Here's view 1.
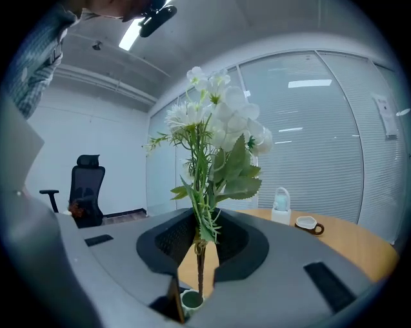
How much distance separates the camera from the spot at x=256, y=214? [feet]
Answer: 1.9 feet.
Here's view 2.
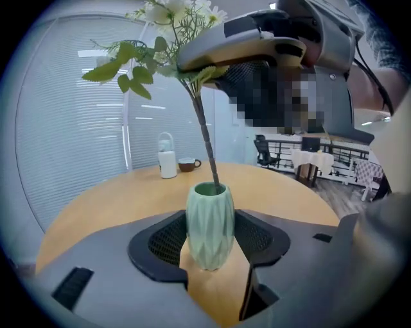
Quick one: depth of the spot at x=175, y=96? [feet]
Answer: 2.8 feet.
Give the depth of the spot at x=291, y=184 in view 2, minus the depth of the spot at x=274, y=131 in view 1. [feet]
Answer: -1.3 feet.
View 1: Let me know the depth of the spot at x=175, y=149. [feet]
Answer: 4.7 feet.
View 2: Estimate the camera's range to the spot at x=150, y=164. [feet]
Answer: 2.6 feet.
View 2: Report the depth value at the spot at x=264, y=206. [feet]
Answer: 0.8 feet.
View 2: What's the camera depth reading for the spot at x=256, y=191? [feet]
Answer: 1.0 feet.
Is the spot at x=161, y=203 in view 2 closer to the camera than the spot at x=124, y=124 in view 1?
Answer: Yes.
